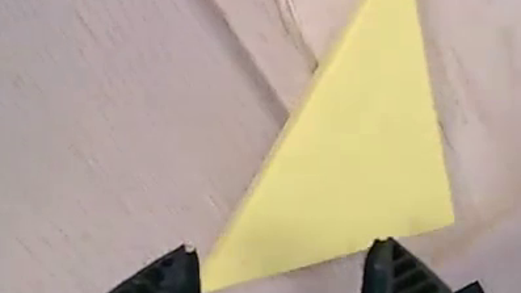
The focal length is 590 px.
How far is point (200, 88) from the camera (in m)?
0.15
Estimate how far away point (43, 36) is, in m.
0.15
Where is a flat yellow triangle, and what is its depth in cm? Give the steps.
Pixel: (347, 170)
Opposite edges: (292, 112), (453, 206)
Apparent size = √((453 - 292)² + (206 - 112)²) = 186 px
True size ≈ 5.2 cm
Depth = focal length · true size / apparent size = 590 · 5.2 / 186 = 16.5 cm
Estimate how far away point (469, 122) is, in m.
0.16
